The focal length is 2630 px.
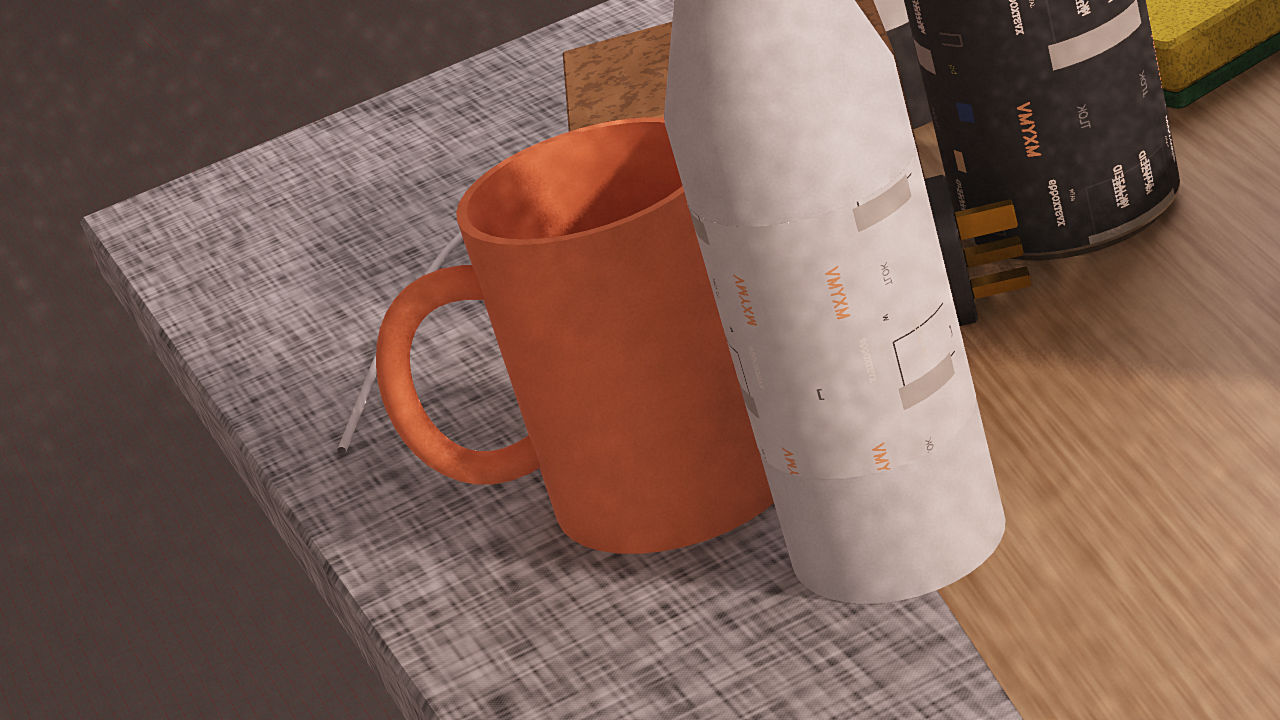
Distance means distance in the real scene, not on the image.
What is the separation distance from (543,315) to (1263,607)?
0.208 meters

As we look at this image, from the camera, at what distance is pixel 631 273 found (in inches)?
28.08

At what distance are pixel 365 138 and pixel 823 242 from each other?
48.6cm

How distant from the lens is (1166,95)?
91.7 cm

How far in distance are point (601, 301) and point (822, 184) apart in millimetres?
95

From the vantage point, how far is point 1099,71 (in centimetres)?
81.2

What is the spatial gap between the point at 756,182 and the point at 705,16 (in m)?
0.042

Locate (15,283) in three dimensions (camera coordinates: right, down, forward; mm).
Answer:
(-840, -103, 3540)

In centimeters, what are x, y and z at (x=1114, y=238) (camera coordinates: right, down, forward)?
(15.1, -3.9, 83.7)

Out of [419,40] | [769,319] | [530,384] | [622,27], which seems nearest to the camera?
[769,319]

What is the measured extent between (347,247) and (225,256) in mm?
56

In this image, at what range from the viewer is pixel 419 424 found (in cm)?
75.7

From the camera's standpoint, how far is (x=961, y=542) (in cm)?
69.7

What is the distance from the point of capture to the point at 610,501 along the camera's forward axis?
2.459 ft

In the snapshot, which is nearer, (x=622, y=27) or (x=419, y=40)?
(x=622, y=27)

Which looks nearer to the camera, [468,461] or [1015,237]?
[468,461]

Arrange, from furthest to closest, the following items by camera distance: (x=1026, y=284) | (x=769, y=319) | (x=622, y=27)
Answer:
(x=622, y=27) → (x=1026, y=284) → (x=769, y=319)

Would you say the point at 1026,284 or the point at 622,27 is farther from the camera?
the point at 622,27

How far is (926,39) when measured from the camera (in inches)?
32.49

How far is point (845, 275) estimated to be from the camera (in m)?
0.655

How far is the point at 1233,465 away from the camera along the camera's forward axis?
71.3 centimetres

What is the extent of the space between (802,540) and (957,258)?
0.453ft

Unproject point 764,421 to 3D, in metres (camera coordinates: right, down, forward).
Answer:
(0.033, 0.016, 0.689)
